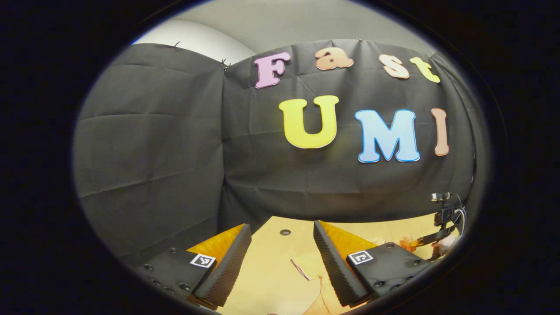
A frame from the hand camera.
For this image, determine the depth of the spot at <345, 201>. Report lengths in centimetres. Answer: 72.2
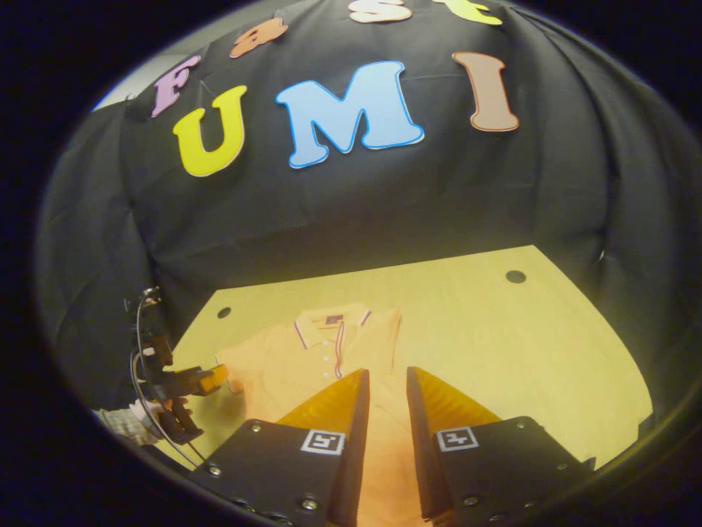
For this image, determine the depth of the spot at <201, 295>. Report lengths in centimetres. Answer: 89.3
